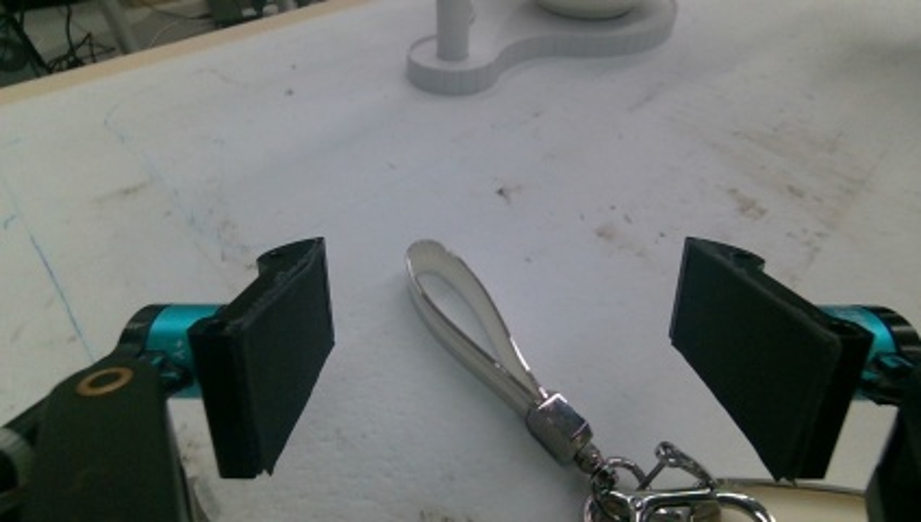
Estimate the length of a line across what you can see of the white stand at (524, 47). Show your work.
Physical size ≈ 16.6 cm
Edge pixels: (411, 47), (646, 47)
Size in pixels = 646 - 411 = 235 px
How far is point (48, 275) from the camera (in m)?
0.19
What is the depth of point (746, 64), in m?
0.33
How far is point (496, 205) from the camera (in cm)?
21.9
